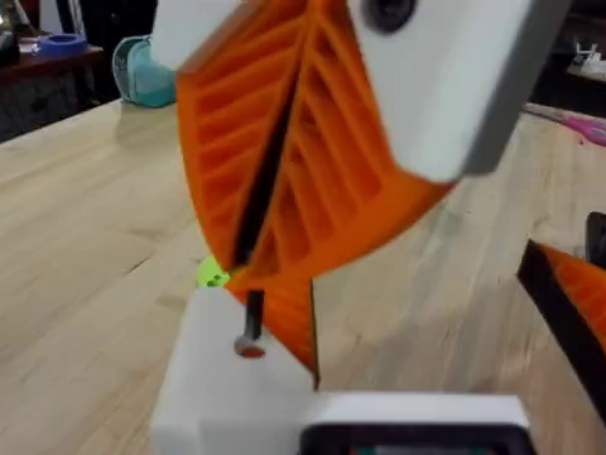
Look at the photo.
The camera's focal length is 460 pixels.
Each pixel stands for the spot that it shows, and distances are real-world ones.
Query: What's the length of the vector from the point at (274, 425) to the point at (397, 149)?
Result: 6.4 cm
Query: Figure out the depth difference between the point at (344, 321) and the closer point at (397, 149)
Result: 28.2 cm
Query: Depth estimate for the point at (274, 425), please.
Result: 9.7 cm
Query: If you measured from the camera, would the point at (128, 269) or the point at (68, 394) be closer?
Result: the point at (68, 394)
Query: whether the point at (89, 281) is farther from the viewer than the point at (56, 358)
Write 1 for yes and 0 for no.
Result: 1
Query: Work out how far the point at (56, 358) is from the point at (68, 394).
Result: 3.6 cm
